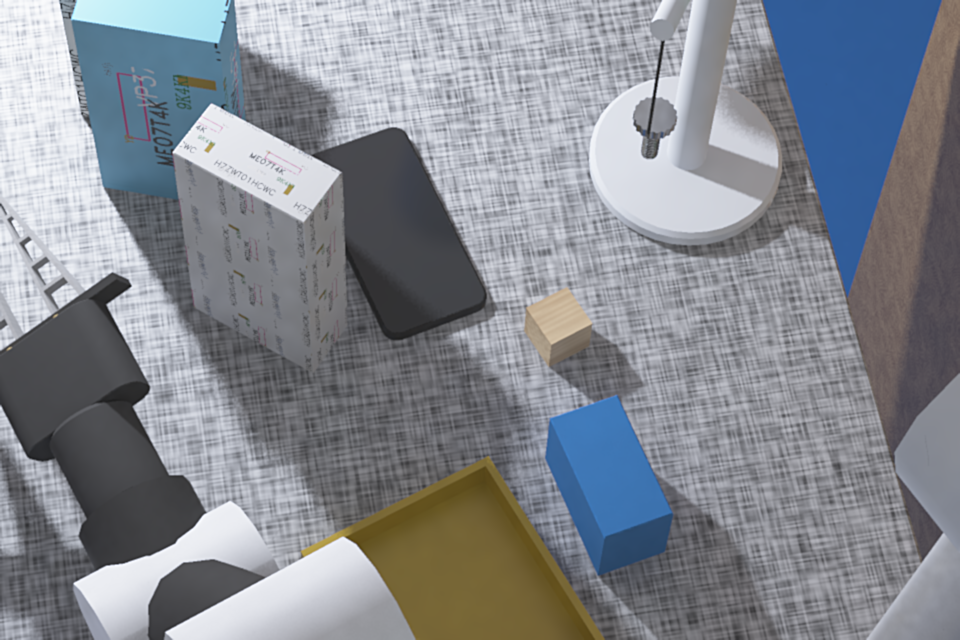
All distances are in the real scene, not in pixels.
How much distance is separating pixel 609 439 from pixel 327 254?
7.78 inches

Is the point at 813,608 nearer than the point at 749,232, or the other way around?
the point at 813,608

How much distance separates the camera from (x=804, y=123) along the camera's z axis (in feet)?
8.971

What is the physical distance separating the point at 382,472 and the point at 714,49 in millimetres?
324

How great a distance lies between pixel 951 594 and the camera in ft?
2.997

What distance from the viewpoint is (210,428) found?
5.094 ft

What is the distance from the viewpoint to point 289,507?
1.529 metres

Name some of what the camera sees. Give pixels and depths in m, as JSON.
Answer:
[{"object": "bolt", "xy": [658, 126], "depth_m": 1.374}, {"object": "block", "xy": [608, 485], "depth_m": 1.480}]

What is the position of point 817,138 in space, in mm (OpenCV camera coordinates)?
(362, -194, 2725)

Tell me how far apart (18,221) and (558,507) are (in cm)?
36.3

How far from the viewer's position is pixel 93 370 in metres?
1.435

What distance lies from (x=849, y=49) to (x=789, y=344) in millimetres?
1248

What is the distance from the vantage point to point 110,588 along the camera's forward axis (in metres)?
1.371

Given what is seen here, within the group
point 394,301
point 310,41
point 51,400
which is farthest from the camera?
point 310,41

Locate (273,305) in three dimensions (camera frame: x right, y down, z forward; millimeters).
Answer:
(-124, -9, 1525)

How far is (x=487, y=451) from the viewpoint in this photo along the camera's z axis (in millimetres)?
1551

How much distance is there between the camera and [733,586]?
151.2cm

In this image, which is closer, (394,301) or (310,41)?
(394,301)
